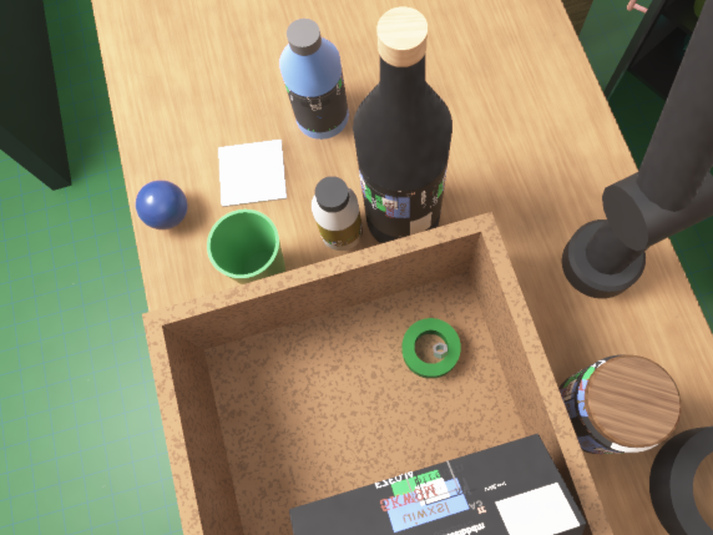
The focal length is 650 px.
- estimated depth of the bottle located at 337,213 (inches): 23.0
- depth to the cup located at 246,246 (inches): 25.3
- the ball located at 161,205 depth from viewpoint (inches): 25.2
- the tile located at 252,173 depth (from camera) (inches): 27.2
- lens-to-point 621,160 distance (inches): 26.4
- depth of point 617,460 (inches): 23.0
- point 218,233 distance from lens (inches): 23.3
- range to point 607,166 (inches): 26.4
